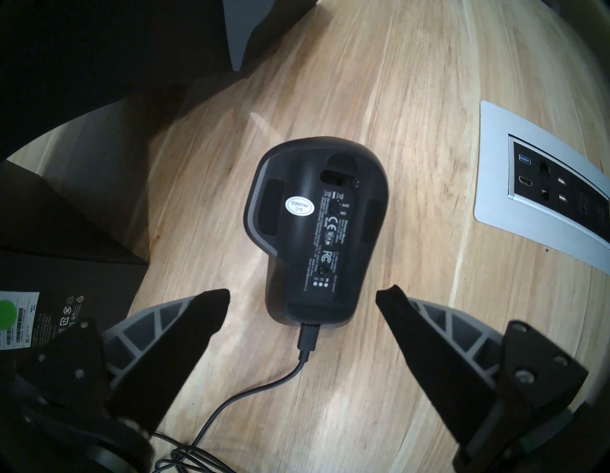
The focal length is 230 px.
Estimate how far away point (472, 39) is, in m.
0.200
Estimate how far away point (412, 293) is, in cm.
16.1
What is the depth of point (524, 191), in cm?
16.7
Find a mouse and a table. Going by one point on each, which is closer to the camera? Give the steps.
Mouse: at (313, 231), depth ≈ 12.8 cm
Table: at (413, 82), depth ≈ 19.1 cm
Comparison: 12.8 < 19.1
Answer: mouse
